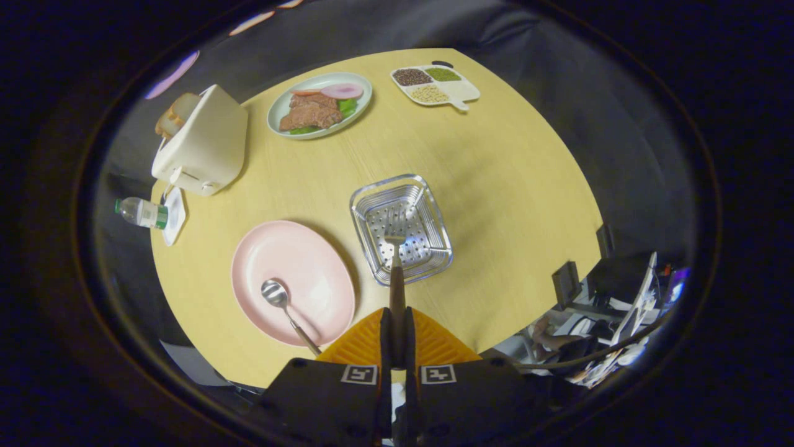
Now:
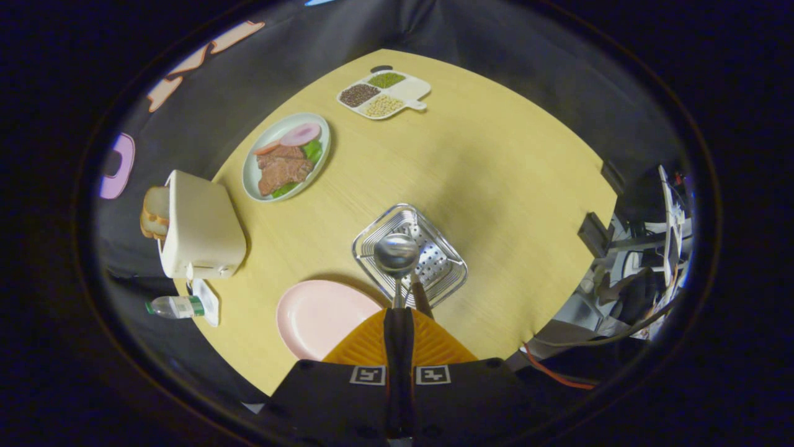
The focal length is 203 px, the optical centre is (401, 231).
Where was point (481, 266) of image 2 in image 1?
[455, 268]
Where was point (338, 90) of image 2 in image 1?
[395, 67]
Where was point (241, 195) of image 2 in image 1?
[260, 123]
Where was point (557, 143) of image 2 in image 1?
[569, 186]
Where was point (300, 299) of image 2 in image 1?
[269, 237]
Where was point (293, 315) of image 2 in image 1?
[251, 252]
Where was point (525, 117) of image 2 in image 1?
[551, 153]
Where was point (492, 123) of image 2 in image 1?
[519, 146]
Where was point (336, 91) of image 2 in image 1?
[393, 67]
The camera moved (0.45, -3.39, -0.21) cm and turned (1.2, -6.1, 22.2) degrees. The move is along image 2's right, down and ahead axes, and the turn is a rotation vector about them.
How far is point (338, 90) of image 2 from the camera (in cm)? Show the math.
Same point in image 1: (395, 67)
Lens distortion: too large to triangulate
Depth by eye: about 35.3 cm
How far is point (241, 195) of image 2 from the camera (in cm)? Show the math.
Same point in image 1: (260, 123)
Lens distortion: too large to triangulate
Depth by eye: about 32.7 cm
